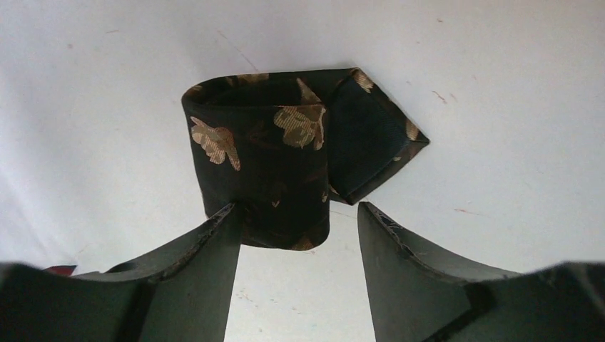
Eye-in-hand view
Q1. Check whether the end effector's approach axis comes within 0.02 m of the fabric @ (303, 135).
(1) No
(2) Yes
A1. (1) No

